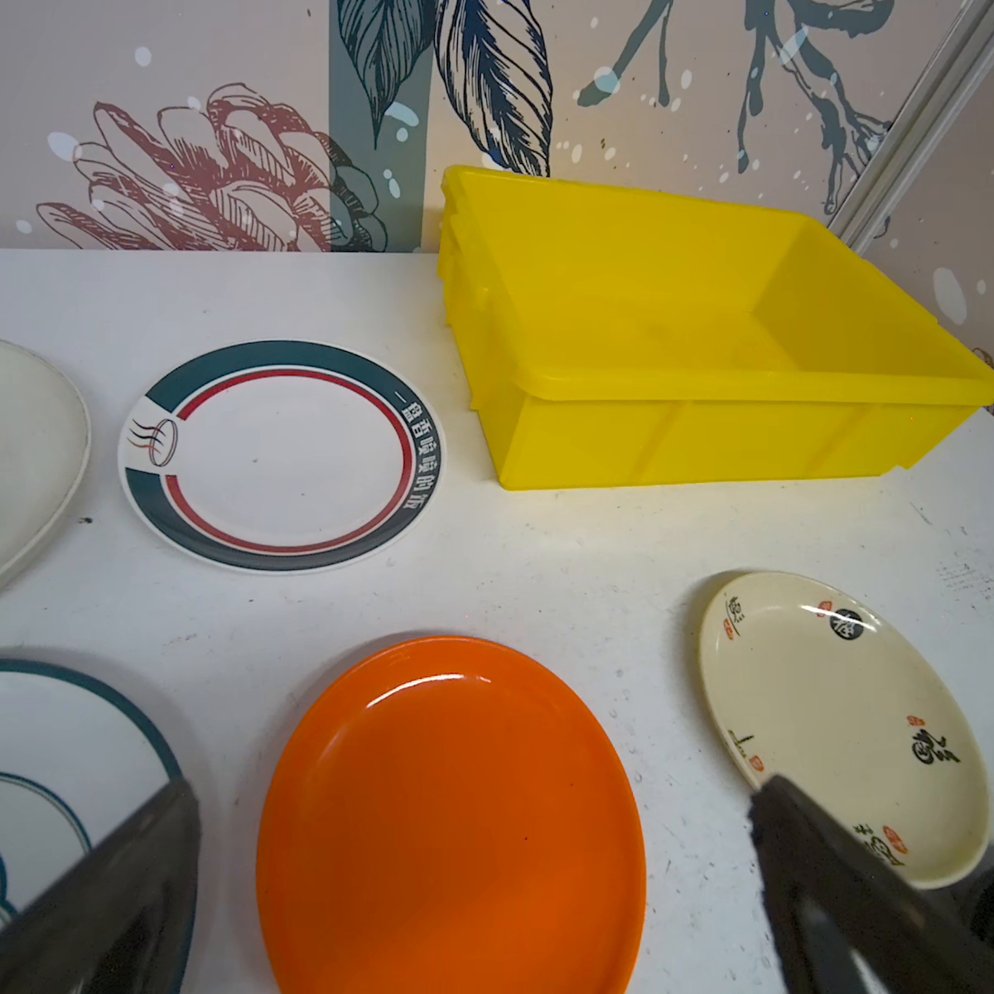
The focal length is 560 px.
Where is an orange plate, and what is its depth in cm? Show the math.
Position in the image: (451, 867)
Endpoints: (262, 815), (637, 815)
Size in pixels = 637 − 262 = 375 px
True size ≈ 15.3 cm
Depth = focal length × true size / size in pixels = 560 × 15.3 / 375 = 22.8 cm
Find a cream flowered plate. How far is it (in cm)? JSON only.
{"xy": [832, 709], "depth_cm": 30.9}
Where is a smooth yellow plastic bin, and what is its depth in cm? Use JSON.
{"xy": [683, 340], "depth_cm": 52.2}
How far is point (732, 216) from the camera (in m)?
0.506
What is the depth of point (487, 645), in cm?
27.3
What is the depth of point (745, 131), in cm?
59.8
